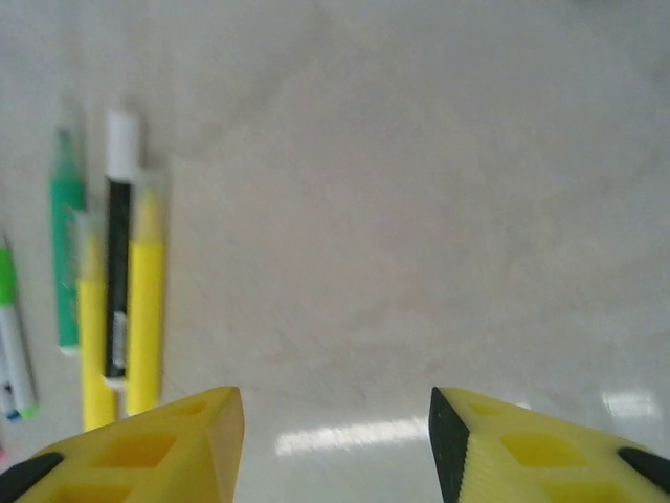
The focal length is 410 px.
Where does the yellow highlighter near (148,248) sit laterally compared with the fingertips? (Unit: centimetres) Answer: 9.2 centimetres left.
how far till the fingertips are even with the yellow highlighter near (148,248)
(Unit: centimetres) Answer: 11.4 centimetres.
What distance separates the white cap near (124,135) from the camera? (Unit: centimetres) Answer: 20.2 centimetres.
In this wrist-cam shot, should you move up or down to point straight at the white cap near (124,135)? Answer: Up.
how far forward must the claw go to be level with the green highlighter near (68,189)
(Unit: centimetres) Answer: 13.8 centimetres.
Give the two-axis move, ignoring depth, that centers the gripper on the green highlighter near (68,189). (Unit: centimetres) Answer: 13.9 centimetres left, then 0.8 centimetres up.
